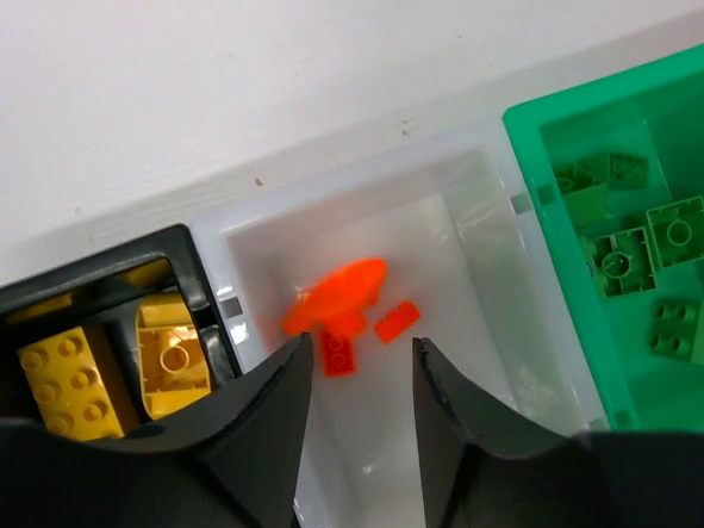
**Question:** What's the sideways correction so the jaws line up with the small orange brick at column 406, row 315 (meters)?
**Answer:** It's 0.019 meters right.

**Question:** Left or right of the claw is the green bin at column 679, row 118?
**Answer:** Right for the green bin at column 679, row 118.

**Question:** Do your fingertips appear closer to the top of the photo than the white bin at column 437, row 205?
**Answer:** No.

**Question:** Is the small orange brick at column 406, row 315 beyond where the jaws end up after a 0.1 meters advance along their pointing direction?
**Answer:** No.

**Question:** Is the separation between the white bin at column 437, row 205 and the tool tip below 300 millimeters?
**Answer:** Yes.

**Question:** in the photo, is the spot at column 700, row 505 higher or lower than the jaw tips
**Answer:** The spot at column 700, row 505 is lower in the photo.

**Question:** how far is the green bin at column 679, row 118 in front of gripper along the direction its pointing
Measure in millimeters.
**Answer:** Roughly 134 millimeters.

